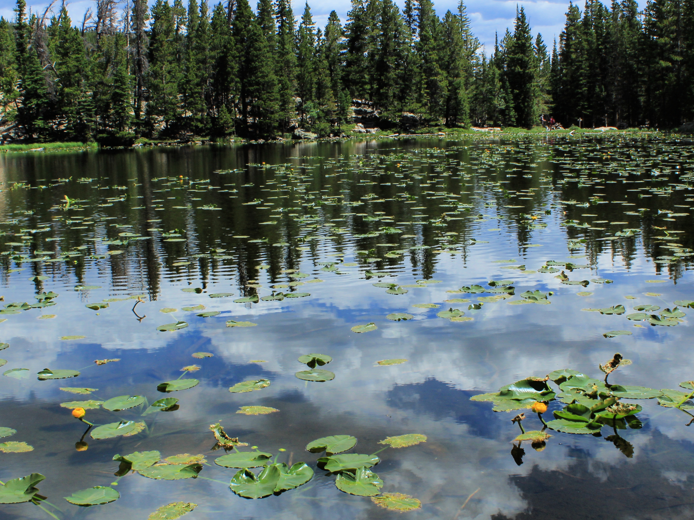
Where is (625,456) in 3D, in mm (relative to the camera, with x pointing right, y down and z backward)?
(1593, 1118, -3452)

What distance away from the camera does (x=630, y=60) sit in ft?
237

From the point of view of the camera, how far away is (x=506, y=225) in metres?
11.1

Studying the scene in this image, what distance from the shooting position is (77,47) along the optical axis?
65520 millimetres

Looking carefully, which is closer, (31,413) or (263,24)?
(31,413)

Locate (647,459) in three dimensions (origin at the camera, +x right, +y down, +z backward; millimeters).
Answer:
(1690, 1122, -3396)

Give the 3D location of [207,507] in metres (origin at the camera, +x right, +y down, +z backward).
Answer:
(-0.71, 1.26, -3.22)

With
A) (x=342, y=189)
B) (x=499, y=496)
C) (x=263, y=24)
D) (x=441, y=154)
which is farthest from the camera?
(x=263, y=24)

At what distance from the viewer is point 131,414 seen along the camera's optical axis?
4.25 meters

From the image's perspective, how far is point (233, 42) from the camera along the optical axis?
209 ft

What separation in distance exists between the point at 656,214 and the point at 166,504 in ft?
36.5

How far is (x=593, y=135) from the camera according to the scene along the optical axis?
193ft

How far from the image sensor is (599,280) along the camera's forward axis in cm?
713

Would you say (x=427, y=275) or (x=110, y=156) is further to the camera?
(x=110, y=156)

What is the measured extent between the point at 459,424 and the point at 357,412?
2.25 feet

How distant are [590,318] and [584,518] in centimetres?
315

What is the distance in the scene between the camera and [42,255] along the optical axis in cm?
994

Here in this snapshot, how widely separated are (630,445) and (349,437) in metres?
1.66

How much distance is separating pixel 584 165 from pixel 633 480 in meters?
22.6

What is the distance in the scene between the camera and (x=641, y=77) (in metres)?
68.2

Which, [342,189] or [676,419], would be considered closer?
[676,419]

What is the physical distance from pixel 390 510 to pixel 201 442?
1.33m

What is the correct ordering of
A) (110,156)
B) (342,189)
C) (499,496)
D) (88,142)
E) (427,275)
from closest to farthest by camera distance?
1. (499,496)
2. (427,275)
3. (342,189)
4. (110,156)
5. (88,142)
